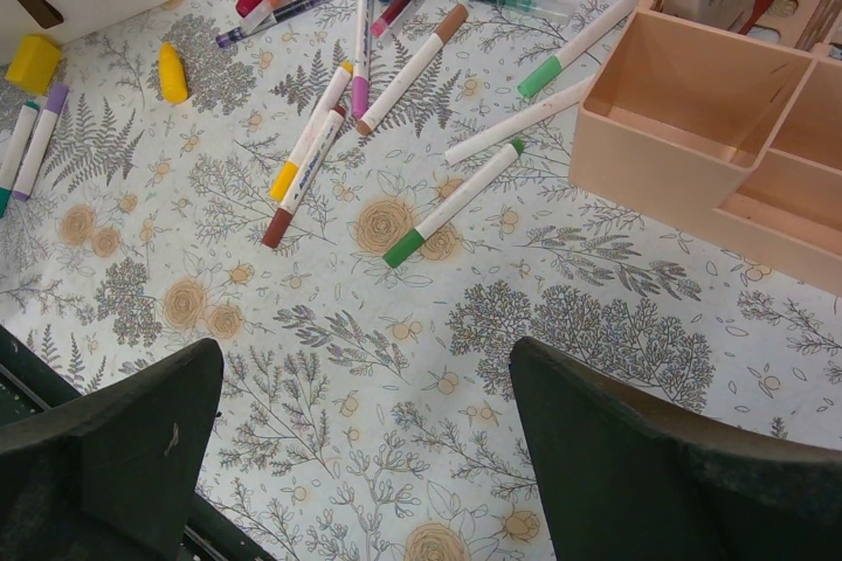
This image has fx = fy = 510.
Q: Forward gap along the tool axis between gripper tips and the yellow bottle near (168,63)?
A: 35.7 centimetres
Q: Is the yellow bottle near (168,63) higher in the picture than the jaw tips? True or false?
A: true
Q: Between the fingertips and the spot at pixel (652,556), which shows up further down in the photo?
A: the spot at pixel (652,556)
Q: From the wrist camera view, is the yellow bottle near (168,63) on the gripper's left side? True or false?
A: true
